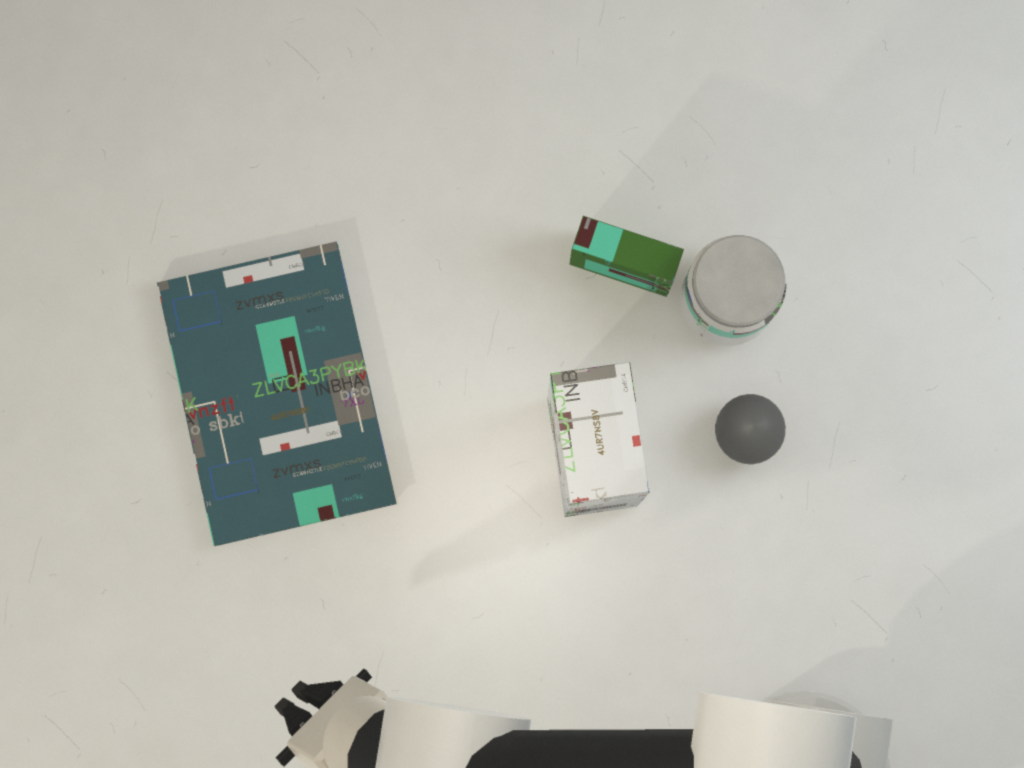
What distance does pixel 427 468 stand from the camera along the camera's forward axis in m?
1.77

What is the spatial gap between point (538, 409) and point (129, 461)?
338 millimetres

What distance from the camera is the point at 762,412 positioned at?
172.1 centimetres

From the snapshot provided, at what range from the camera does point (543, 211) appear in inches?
70.68

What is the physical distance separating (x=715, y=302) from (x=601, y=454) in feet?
0.56

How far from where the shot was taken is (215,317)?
5.813ft

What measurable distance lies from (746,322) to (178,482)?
1.577ft

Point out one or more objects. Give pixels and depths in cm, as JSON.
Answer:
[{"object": "box", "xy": [625, 256], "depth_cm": 171.9}, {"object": "ball", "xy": [750, 429], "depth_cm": 171.6}]

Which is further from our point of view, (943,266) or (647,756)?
(943,266)

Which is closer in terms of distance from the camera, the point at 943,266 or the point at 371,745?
the point at 371,745

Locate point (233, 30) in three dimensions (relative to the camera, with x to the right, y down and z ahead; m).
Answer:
(-0.234, -0.297, 1.814)

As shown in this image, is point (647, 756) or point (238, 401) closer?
point (647, 756)

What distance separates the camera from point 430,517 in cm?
176.5

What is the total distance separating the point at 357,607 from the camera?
69.14 inches

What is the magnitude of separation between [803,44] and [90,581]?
2.424 ft

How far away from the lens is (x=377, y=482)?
69.10 inches

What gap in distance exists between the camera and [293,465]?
69.17 inches

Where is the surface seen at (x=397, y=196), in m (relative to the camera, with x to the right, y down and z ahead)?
(-0.095, -0.156, 1.797)
